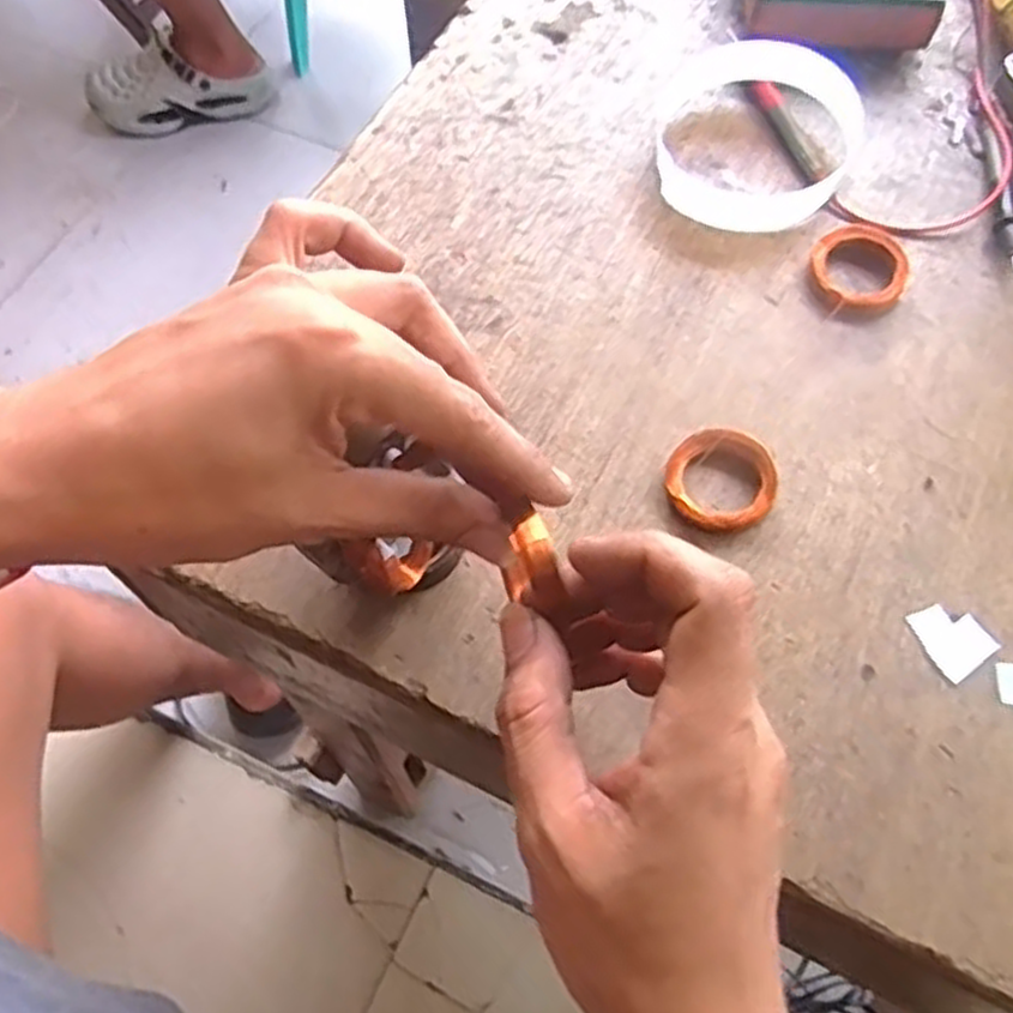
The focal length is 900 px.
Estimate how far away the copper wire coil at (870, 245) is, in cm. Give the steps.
Edges: (808, 268), (910, 268)
Physical span ≈ 4.7 cm
Span in pixels = 910 − 808 = 102 px
Distance from the camera = focal length × physical span ÷ span in pixels = 900 × 4.7 ÷ 102 = 41.5 cm
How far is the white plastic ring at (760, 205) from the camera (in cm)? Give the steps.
Edges: (653, 136), (865, 136)
Physical span ≈ 10.2 cm
Span in pixels = 865 − 653 = 212 px
Distance from the camera = focal length × physical span ÷ span in pixels = 900 × 10.2 ÷ 212 = 43.3 cm
